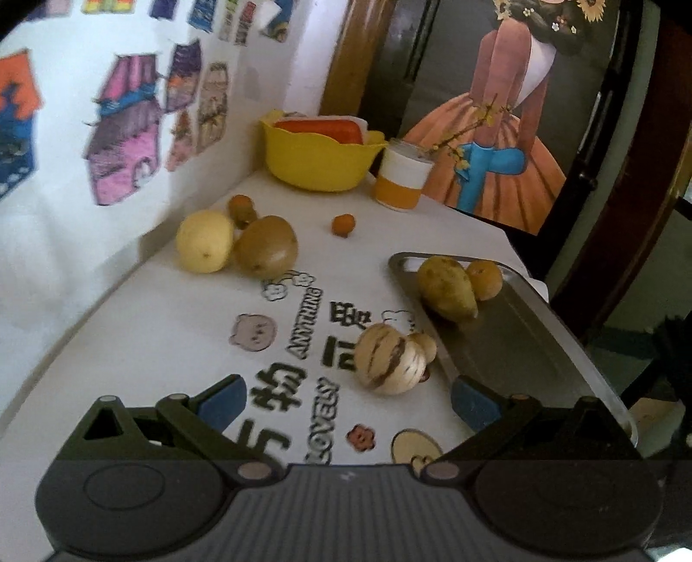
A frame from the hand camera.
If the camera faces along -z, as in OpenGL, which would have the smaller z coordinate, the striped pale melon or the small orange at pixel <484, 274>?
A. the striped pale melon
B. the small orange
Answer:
B. the small orange
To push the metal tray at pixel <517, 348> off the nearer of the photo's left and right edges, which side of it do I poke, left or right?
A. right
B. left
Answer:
B. left
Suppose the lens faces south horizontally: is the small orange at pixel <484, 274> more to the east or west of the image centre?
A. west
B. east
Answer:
A. west
